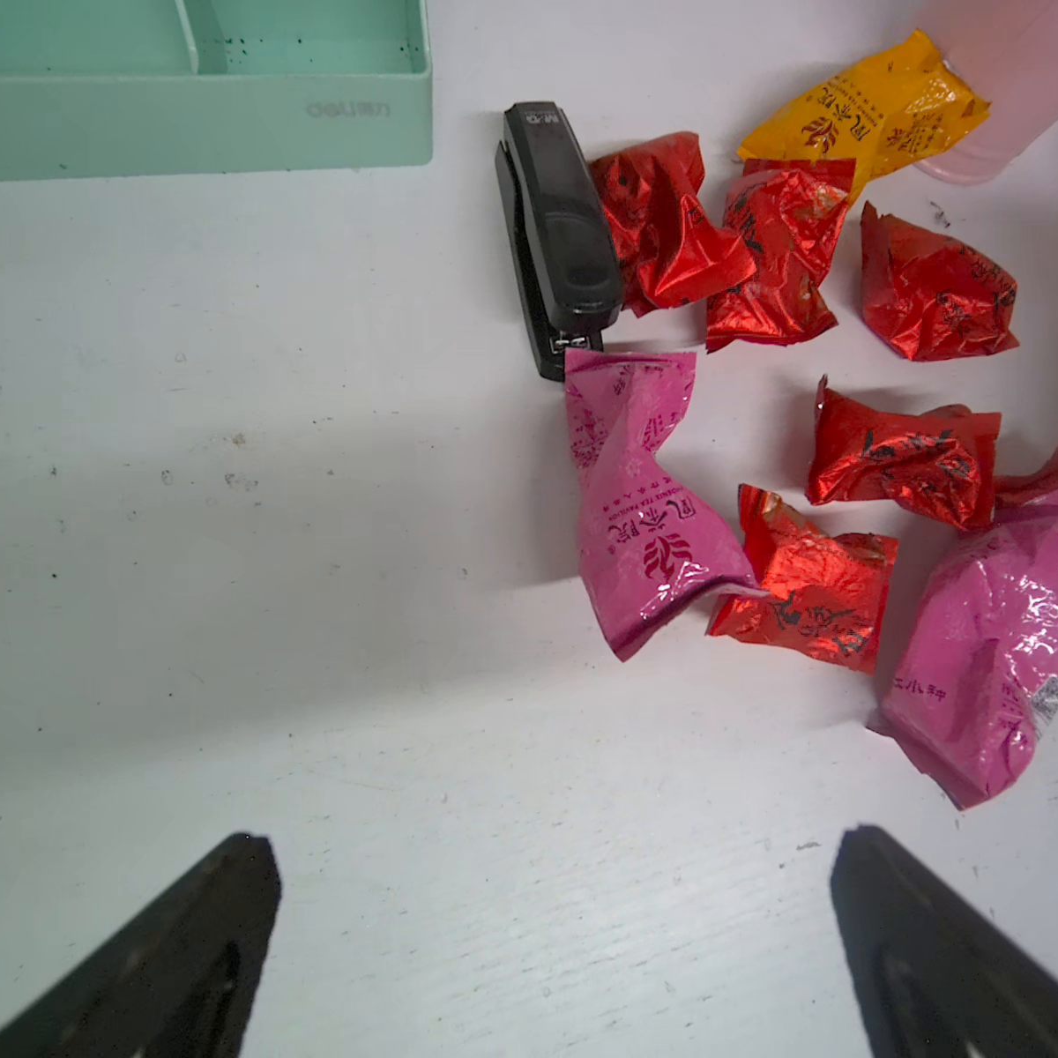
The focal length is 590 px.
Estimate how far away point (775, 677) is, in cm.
24.9
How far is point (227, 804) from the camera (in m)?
0.202
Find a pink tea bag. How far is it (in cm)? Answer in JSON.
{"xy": [978, 681], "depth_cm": 20.8}
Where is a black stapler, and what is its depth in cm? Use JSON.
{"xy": [561, 233], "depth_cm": 22.5}
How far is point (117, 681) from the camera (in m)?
0.204
